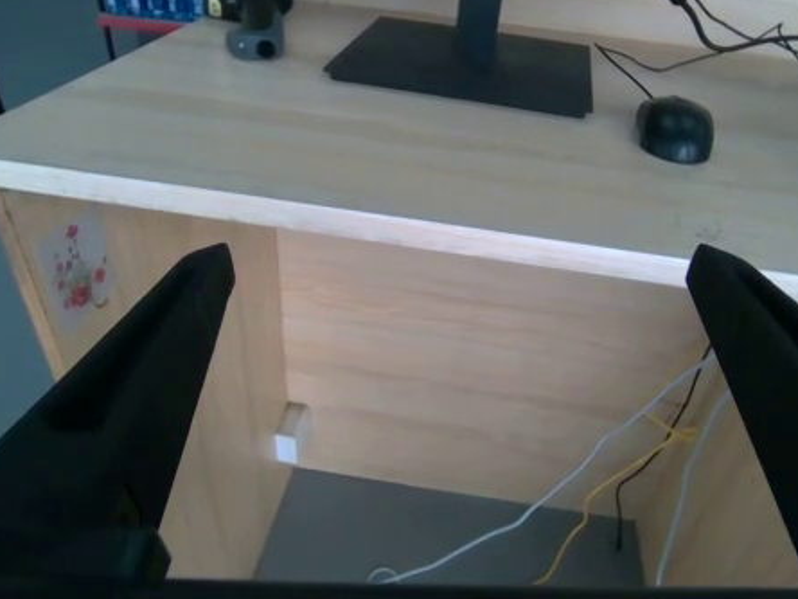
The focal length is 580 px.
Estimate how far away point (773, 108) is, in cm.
54.4
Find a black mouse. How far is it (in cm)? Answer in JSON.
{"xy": [676, 128], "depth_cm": 42.1}
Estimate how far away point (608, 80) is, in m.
0.561
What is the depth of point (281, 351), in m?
1.004
